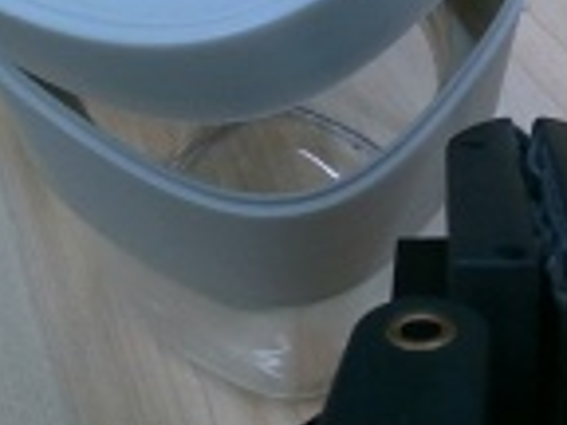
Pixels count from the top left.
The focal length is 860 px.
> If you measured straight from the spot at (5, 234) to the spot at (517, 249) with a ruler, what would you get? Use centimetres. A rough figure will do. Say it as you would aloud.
seventeen centimetres
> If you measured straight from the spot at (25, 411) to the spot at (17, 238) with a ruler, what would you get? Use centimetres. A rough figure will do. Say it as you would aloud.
four centimetres
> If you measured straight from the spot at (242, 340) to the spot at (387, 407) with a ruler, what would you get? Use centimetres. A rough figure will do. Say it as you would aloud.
fifteen centimetres
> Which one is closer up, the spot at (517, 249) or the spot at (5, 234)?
the spot at (517, 249)
